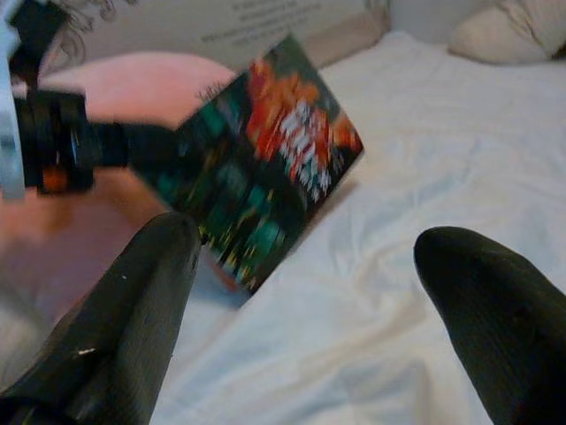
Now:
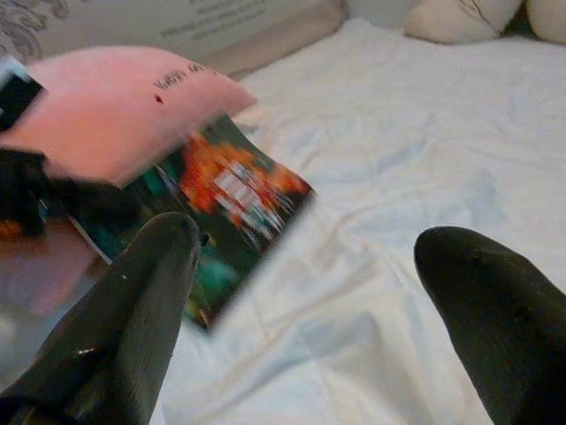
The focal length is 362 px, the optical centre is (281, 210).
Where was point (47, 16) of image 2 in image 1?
[94, 18]
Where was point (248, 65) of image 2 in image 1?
hidden
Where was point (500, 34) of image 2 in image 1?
[552, 57]
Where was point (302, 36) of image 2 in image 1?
[341, 47]
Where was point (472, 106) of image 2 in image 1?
[522, 135]
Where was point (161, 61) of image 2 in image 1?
[203, 71]
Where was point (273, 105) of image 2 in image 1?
hidden
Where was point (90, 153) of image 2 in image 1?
hidden
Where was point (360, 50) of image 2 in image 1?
[401, 66]
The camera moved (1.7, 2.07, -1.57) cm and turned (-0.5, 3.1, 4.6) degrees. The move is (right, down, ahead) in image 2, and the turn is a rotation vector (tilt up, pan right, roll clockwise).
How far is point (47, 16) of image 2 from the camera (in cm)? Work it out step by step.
Match in image 1: (94, 18)
Lens distortion: small
Corrected for the turn = (94, 18) rotated by (0.5, -3.1, -4.6) degrees = (52, 25)
Disparity in y = 25 - 16 = 9 px, too small to triangulate
Depth by eye ≈ 51.1 cm
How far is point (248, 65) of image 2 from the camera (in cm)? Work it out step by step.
Match in image 1: hidden, so can't triangulate
Depth by eye ≈ 80.9 cm
